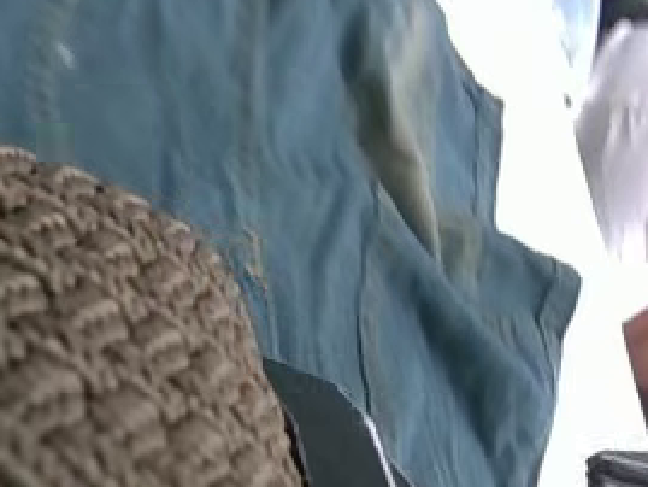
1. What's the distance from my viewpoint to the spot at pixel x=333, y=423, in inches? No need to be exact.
The camera is 3 inches from the spot at pixel x=333, y=423.
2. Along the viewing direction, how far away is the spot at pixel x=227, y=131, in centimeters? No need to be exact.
Estimated at 29 centimeters.
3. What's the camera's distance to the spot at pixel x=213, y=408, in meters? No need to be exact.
Roughly 0.06 meters.
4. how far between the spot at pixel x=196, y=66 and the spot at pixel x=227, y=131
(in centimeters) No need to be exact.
2 centimeters
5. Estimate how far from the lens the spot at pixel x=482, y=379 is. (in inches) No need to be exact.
Roughly 17 inches.
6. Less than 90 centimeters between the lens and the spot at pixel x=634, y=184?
Nope.
